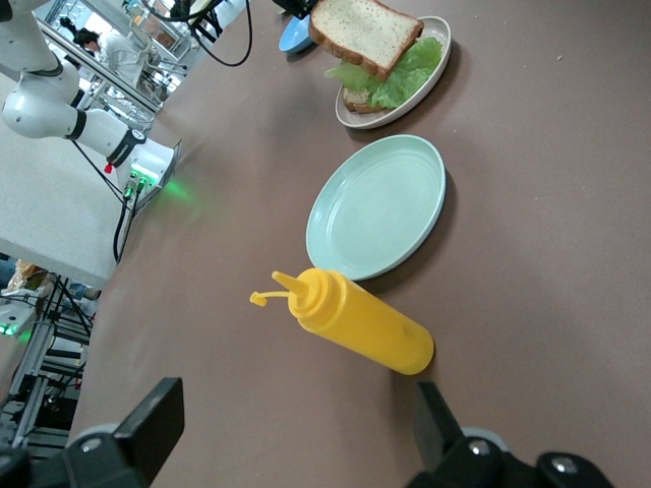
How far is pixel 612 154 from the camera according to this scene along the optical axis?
0.329 metres

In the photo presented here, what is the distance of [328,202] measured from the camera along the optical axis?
1.773ft

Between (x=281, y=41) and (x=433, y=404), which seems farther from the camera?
(x=281, y=41)

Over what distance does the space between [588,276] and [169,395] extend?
0.304m

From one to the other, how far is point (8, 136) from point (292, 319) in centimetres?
136.8

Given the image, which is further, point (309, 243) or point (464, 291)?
point (309, 243)

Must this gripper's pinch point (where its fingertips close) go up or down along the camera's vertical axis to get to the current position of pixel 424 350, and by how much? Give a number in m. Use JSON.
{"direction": "down", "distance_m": 0.031}

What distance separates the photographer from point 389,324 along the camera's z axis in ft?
1.008

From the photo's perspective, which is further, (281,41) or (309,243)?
(281,41)

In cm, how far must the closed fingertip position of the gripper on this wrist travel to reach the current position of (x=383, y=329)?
15.1

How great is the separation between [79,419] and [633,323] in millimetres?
926

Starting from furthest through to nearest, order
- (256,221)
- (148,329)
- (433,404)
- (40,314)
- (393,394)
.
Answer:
(40,314), (148,329), (256,221), (393,394), (433,404)

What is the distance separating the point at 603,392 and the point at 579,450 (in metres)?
0.041

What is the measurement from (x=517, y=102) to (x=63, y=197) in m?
1.401

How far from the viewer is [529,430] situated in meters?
0.277

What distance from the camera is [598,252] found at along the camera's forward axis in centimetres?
30.1

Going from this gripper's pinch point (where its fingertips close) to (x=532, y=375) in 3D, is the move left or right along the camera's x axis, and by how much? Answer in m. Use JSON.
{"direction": "right", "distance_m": 0.164}

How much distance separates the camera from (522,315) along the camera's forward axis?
0.318 m

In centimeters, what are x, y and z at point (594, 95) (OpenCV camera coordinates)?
(25.1, -14.2, 36.7)

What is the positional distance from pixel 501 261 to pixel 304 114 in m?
0.522

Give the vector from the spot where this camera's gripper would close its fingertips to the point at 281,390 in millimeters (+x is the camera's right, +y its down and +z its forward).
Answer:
(-44, 109, 292)

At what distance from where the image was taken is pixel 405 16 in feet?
1.689

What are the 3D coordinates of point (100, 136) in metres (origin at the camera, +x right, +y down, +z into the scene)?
(-0.637, -0.305, 1.091)

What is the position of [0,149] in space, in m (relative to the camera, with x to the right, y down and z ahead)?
(-1.034, -0.303, 1.231)

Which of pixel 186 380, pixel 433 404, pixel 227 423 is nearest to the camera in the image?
pixel 433 404

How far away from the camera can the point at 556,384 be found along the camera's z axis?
28.0cm

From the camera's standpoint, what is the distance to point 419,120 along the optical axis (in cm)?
52.0
